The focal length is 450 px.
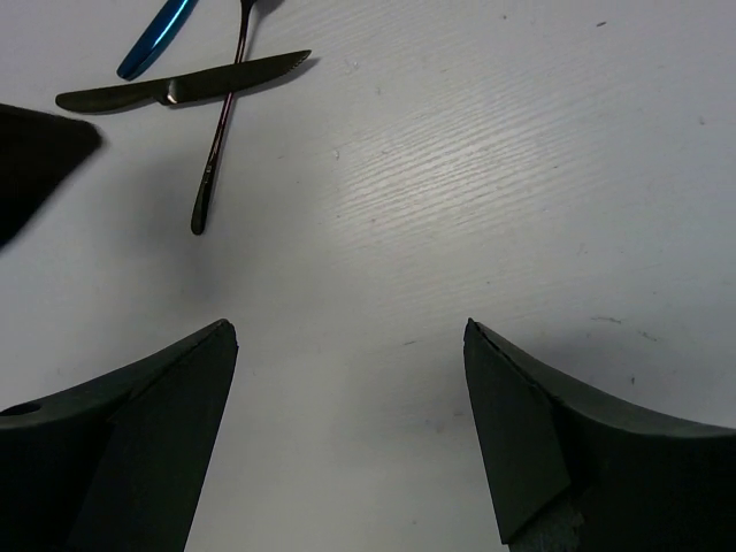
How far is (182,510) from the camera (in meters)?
0.11

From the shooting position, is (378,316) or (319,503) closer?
(378,316)

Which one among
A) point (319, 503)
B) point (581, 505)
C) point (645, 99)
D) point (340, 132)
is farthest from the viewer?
point (319, 503)

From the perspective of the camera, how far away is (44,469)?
2.41 inches

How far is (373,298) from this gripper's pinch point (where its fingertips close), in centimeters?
14.1

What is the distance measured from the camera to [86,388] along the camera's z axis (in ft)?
0.29

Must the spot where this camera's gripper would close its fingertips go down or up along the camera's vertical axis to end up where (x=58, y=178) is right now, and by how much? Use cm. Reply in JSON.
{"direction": "up", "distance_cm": 6.3}

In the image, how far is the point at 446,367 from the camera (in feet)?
0.92

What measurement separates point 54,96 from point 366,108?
262 millimetres

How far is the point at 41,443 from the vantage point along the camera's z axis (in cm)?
6.1

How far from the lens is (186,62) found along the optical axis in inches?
12.49

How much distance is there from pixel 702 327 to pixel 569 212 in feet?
0.30

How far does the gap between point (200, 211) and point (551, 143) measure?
0.23m

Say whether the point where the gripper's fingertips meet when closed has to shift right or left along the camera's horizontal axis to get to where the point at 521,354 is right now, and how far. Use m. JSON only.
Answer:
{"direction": "right", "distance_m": 0.044}

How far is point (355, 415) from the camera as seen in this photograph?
0.30 meters

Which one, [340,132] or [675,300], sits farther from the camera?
[340,132]

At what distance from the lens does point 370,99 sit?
281 millimetres

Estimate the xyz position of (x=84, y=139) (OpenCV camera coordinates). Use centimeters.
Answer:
(-13.2, -6.6, 20.6)

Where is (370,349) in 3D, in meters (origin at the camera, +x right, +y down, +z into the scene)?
(0.002, 0.043, 0.293)

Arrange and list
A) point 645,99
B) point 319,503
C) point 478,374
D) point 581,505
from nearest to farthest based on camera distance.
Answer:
point 581,505
point 478,374
point 645,99
point 319,503

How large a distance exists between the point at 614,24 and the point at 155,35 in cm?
29.7

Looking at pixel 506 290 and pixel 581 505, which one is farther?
pixel 506 290

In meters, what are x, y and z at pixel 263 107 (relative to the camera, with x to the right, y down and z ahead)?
(-0.070, -0.118, 0.302)

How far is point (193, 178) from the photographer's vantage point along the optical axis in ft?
1.06

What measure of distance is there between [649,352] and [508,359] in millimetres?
183

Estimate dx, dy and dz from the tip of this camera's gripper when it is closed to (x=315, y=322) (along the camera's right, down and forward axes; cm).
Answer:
(-2.9, 1.0, 15.3)

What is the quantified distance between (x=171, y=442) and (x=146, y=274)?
0.27 meters
